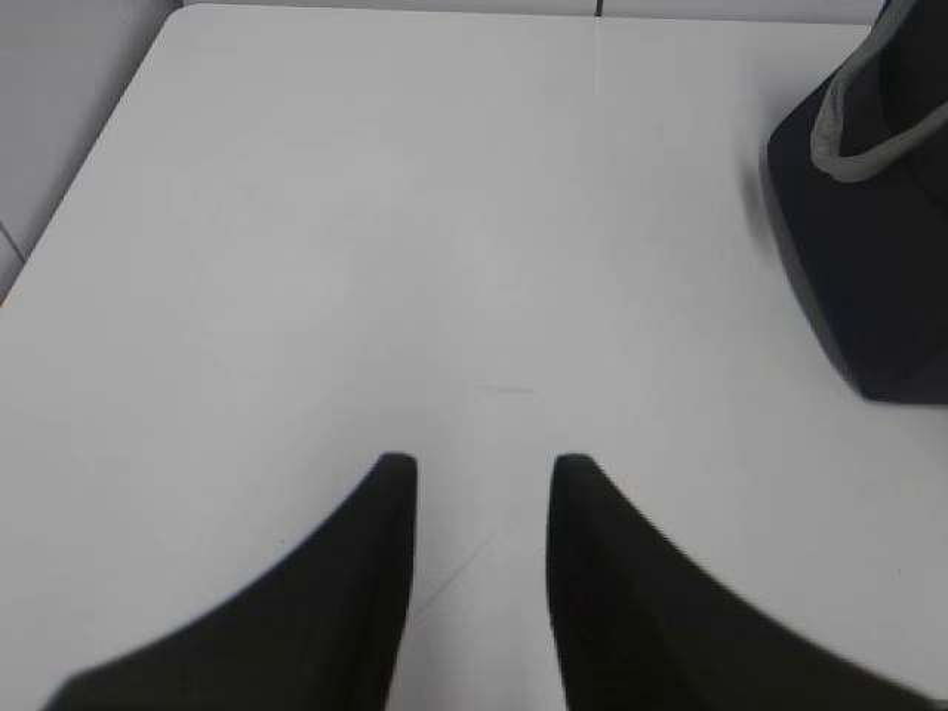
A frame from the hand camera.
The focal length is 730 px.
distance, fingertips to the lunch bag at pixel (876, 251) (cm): 37.9
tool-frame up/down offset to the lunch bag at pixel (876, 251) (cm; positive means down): 3.4
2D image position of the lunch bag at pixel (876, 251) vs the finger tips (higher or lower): higher
